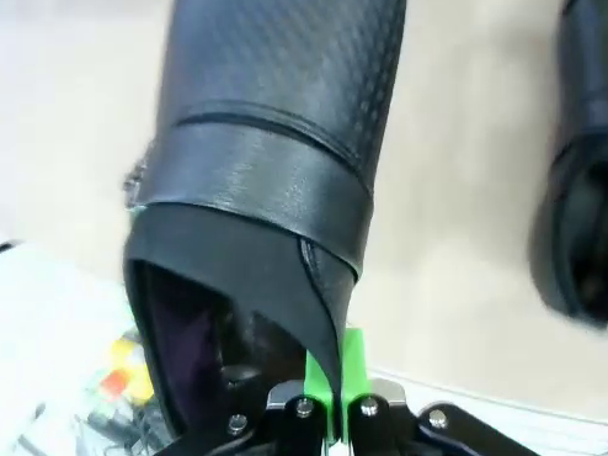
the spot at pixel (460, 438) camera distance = 9.1 centimeters
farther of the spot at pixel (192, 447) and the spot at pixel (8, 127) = the spot at pixel (8, 127)
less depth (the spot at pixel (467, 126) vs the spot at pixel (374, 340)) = the spot at pixel (467, 126)
